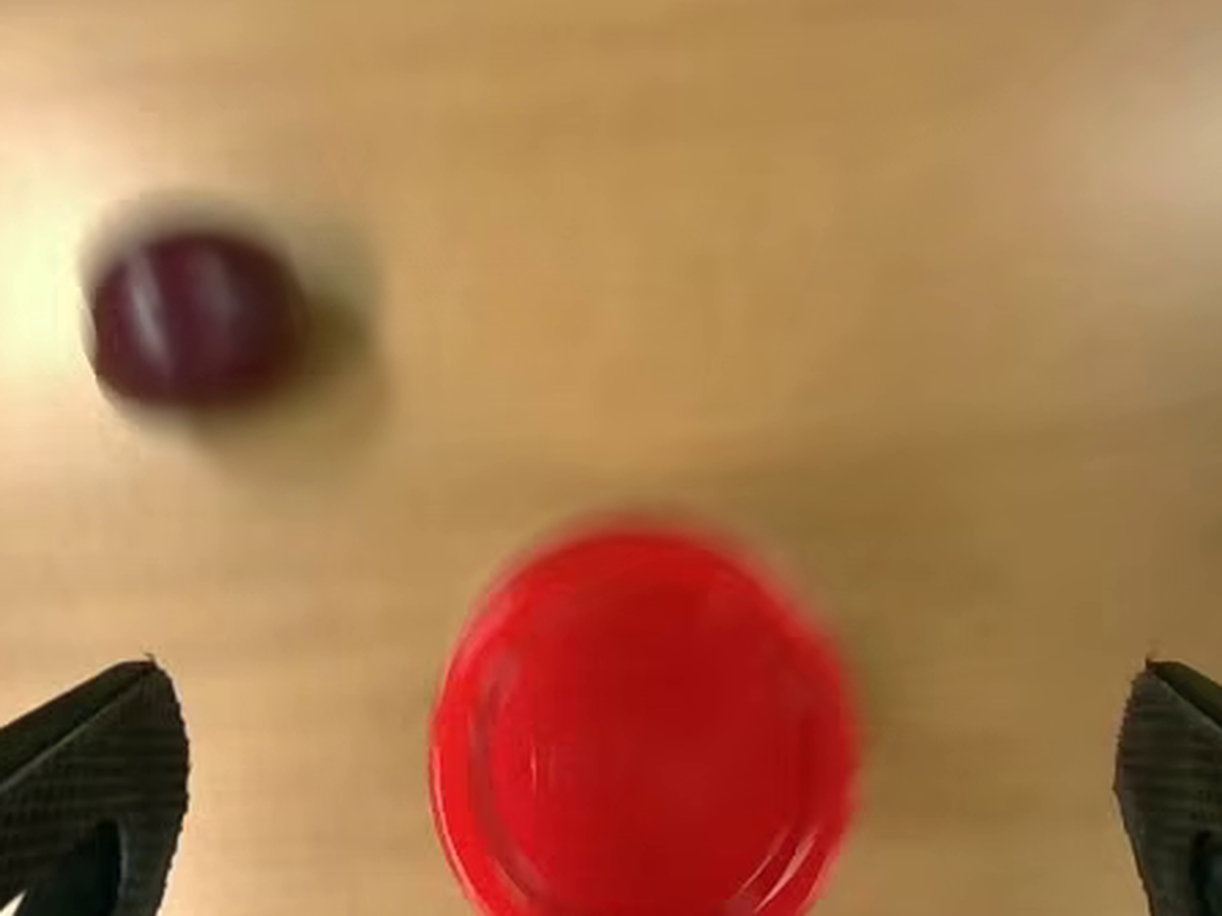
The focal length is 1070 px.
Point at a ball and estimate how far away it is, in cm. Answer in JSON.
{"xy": [192, 315], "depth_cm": 24.9}
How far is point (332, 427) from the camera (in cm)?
28.7
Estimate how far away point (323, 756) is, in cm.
26.1
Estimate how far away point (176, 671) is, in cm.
26.7
